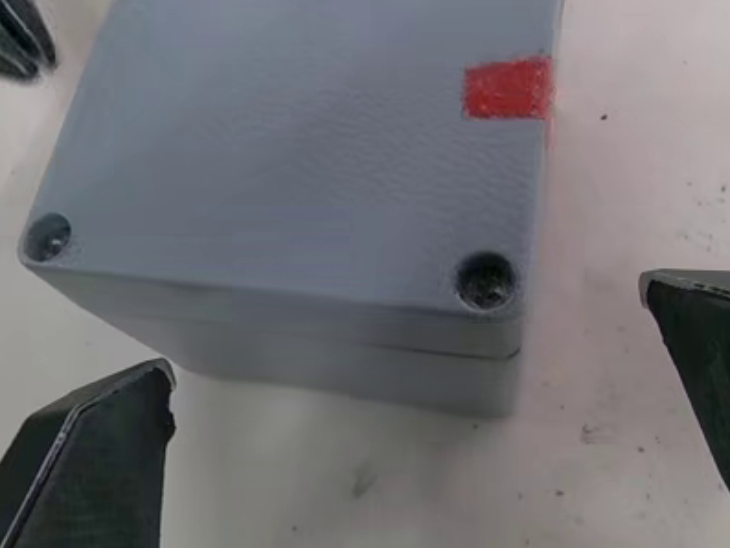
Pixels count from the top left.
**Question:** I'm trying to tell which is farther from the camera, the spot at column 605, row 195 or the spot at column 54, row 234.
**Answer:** spot at column 605, row 195

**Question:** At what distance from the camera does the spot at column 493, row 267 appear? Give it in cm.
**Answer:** 8.2

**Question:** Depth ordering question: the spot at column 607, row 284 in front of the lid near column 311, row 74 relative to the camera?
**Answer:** no

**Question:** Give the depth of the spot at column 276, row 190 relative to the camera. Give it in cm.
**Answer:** 8.9

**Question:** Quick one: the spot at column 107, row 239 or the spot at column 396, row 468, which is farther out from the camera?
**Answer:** spot at column 396, row 468

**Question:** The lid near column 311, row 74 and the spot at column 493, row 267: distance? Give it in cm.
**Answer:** 3.7

